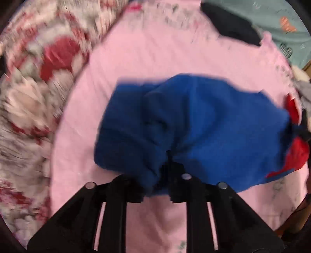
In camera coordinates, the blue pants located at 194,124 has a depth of 0.129 m.
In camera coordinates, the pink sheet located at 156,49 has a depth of 0.193 m.
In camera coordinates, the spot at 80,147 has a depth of 0.131 m.
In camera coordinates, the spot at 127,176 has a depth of 0.085 m.
